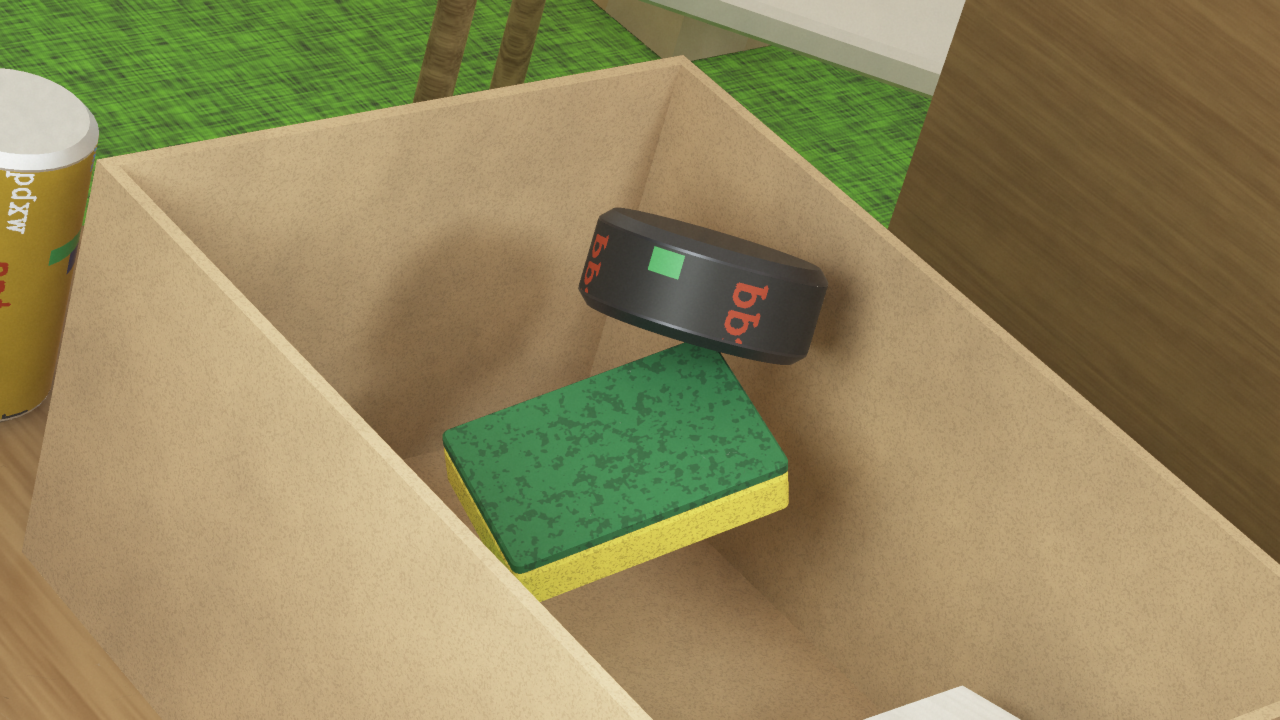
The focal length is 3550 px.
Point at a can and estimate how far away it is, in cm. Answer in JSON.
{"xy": [702, 286], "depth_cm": 122.3}
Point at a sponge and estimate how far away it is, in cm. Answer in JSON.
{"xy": [616, 469], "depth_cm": 123.2}
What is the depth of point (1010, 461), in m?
1.249
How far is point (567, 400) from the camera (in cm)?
125.4
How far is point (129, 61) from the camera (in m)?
3.164
